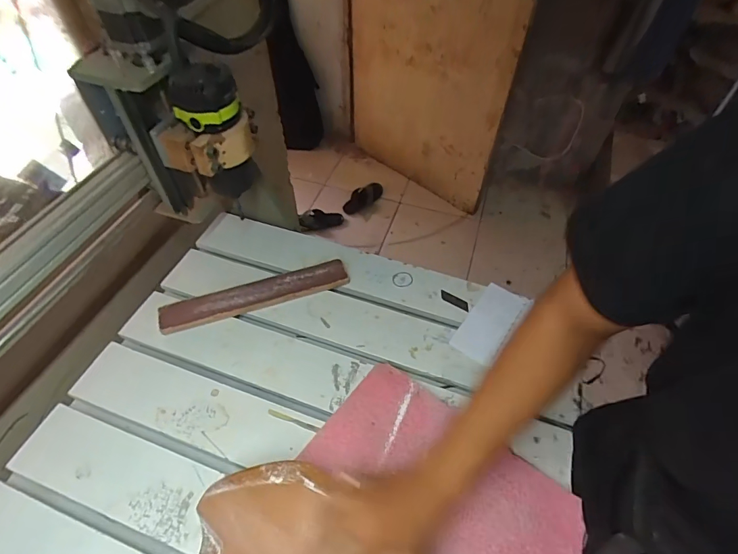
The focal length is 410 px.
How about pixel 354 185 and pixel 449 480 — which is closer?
pixel 449 480

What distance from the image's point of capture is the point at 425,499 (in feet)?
1.362

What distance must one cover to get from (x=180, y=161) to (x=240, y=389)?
325mm

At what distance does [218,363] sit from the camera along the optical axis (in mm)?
607

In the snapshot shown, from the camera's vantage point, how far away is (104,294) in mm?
781

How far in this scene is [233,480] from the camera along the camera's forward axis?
46.7 centimetres

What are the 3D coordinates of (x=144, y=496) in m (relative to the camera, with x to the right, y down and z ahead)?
(-0.275, 0.269, 0.500)

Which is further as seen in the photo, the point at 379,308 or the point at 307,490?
the point at 379,308

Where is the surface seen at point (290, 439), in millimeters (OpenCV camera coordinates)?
(-105, 217, 545)

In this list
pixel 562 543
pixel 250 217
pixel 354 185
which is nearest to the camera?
pixel 562 543

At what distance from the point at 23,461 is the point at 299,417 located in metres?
0.348

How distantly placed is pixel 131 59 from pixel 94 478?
51.9cm

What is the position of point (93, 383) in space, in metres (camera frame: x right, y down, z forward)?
(-0.398, 0.154, 0.589)

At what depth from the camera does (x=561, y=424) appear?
0.567m

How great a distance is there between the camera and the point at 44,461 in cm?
51.9

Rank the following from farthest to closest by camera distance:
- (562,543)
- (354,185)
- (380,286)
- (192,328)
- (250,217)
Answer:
(354,185) → (250,217) → (380,286) → (192,328) → (562,543)

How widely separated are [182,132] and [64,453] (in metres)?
0.442

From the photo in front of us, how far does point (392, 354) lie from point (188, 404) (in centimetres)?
30.0

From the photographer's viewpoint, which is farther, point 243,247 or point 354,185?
point 354,185

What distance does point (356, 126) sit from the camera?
2118mm

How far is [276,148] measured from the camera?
4.485 ft

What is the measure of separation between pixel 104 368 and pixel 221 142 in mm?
378

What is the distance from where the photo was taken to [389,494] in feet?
1.380
